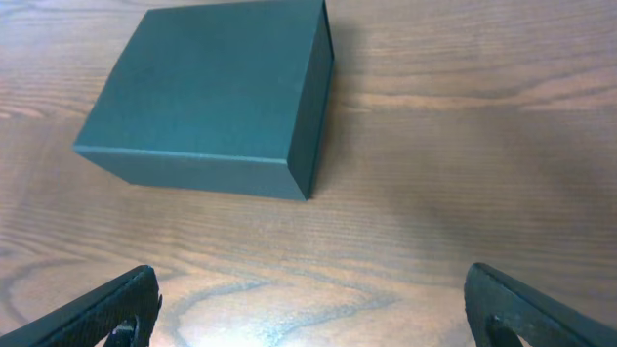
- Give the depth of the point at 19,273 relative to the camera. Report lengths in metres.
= 0.336
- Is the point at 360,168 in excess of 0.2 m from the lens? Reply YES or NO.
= YES
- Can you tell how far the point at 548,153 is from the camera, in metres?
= 0.276
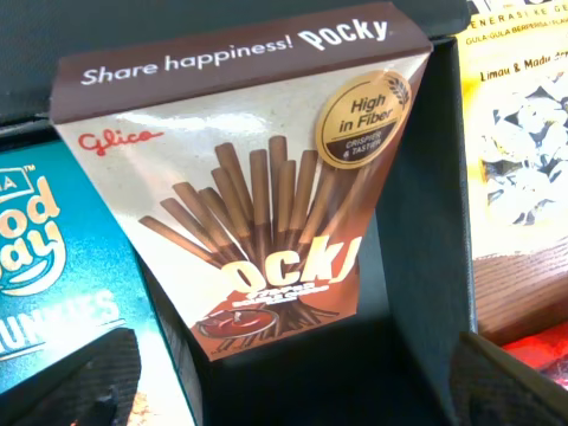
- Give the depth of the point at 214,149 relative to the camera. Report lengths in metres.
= 0.082
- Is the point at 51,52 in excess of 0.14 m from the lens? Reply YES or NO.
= NO
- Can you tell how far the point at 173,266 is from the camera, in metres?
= 0.111
